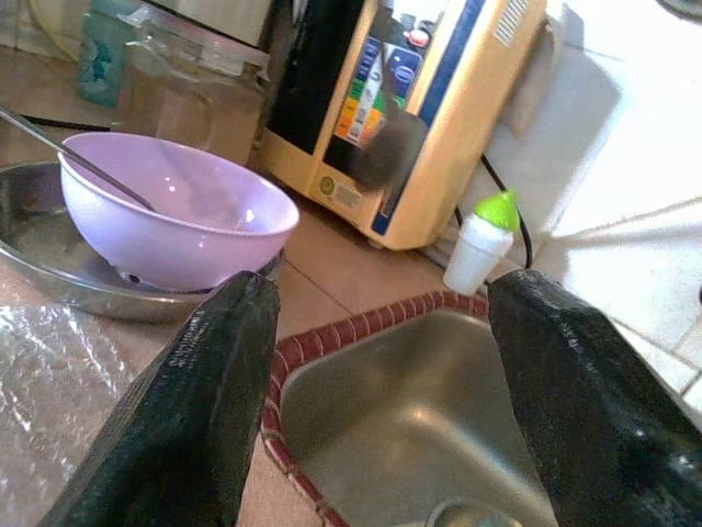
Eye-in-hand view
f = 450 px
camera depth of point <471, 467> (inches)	17.7
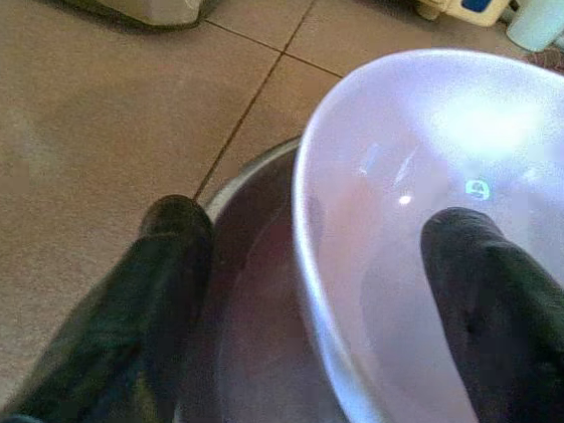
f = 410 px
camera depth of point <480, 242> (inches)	3.2
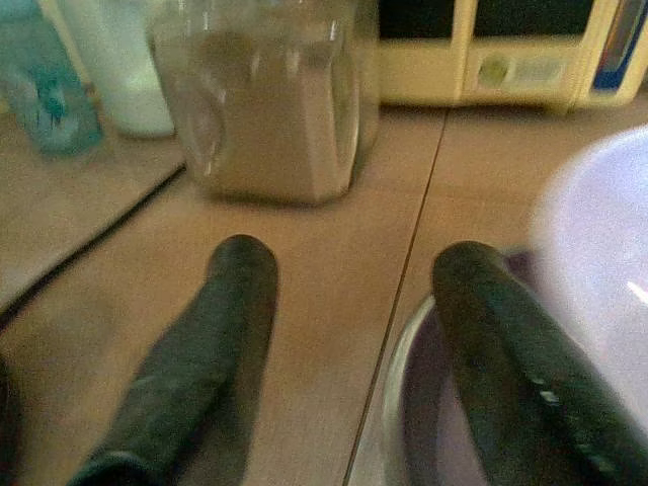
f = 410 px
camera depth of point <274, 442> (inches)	6.0
